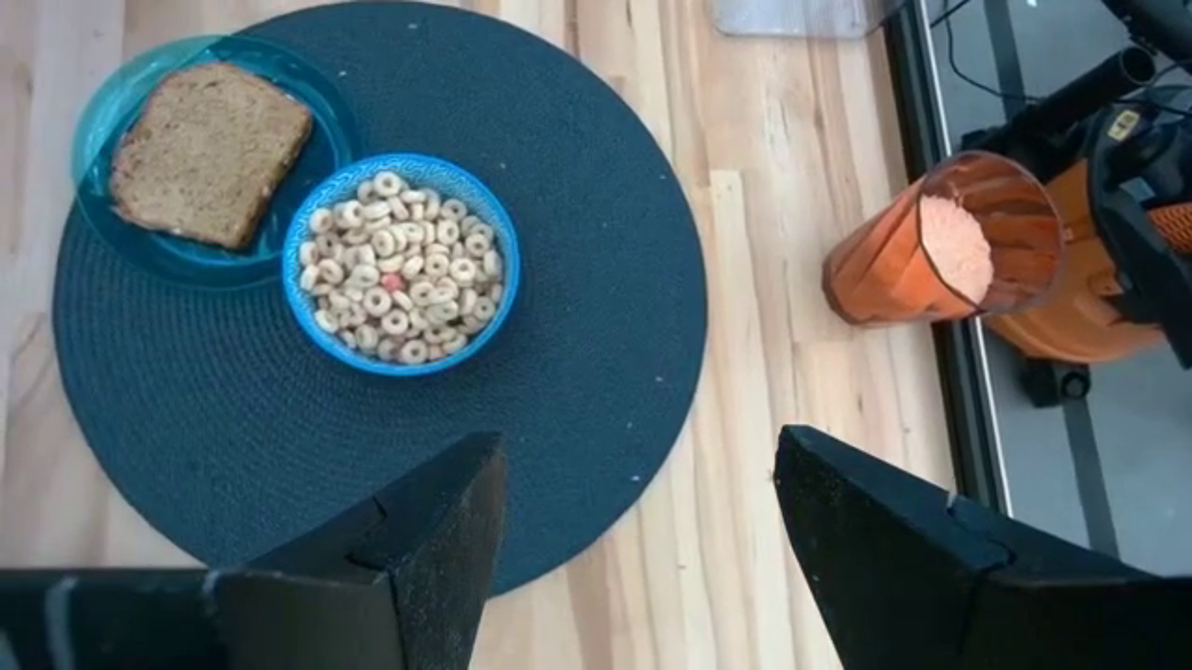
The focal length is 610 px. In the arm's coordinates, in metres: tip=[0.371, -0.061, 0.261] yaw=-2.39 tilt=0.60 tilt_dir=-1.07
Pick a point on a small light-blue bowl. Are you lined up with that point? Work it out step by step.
Small light-blue bowl: at (423, 170)
Going straight down, the gripper lands at: (538, 463)
Offset right in the image ~ -0.070 m
Offset up in the image ~ 0.156 m
Image right, in the arm's axes = (cos(yaw), sin(yaw)) = (cos(-2.39), sin(-2.39)) = (-0.731, -0.683)
Image up, in the arm's axes = (-sin(yaw), cos(yaw)) = (0.683, -0.731)
Move = offset right * image right + offset up * image up = -0.070 * (-0.731, -0.683) + 0.156 * (0.683, -0.731) = (0.158, -0.066) m
Target = tip + move = (0.371, -0.061) + (0.158, -0.066) = (0.529, -0.127) m
Distance to move = sqrt(0.158**2 + (-0.066)**2) = 0.171 m
Lined up (within 0.02 m)? 0.171 >= 0.02, so no
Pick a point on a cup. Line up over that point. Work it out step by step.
Cup: at (954, 254)
Going straight down, the gripper lands at: (538, 463)
Offset right in the image ~ 0.237 m
Offset up in the image ~ 0.121 m
Image right, in the arm's axes = (cos(yaw), sin(yaw)) = (cos(-2.39), sin(-2.39)) = (-0.731, -0.683)
Image up, in the arm's axes = (-sin(yaw), cos(yaw)) = (0.683, -0.731)
Move = offset right * image right + offset up * image up = 0.237 * (-0.731, -0.683) + 0.121 * (0.683, -0.731) = (-0.091, -0.250) m
Target = tip + move = (0.371, -0.061) + (-0.091, -0.250) = (0.280, -0.311) m
Distance to move = sqrt((-0.091)**2 + (-0.250)**2) = 0.266 m
Lined up before the move (within 0.02 m)? 0.266 >= 0.02, so no
